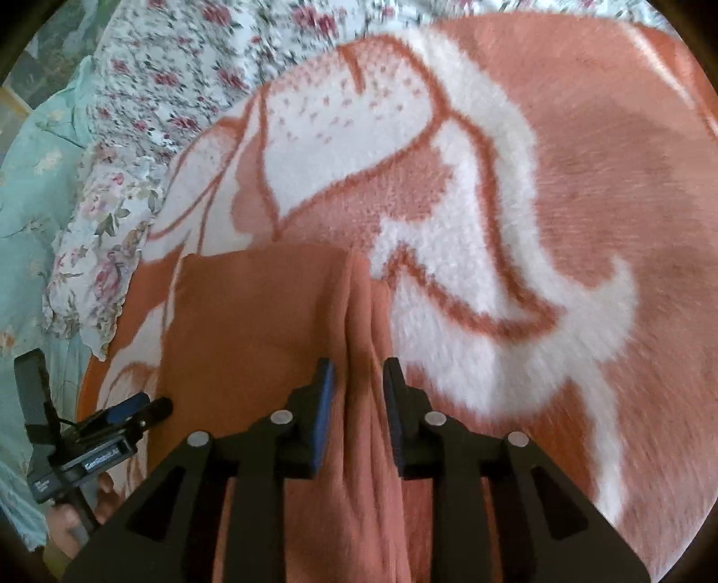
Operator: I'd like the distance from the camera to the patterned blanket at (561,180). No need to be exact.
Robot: 132 millimetres or so.
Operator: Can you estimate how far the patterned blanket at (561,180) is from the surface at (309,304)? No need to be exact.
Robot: Looks like 181 millimetres.
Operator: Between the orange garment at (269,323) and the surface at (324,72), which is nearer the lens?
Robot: That's the orange garment at (269,323).
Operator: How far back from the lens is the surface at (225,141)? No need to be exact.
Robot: Around 315 millimetres.
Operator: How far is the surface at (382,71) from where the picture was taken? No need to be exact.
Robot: 204 millimetres from the camera.
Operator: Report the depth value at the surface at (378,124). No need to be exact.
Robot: The depth is 209 millimetres.
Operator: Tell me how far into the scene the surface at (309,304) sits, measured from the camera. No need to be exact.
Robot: About 154 millimetres from the camera.
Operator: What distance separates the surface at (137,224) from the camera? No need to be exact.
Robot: 426 millimetres, roughly.
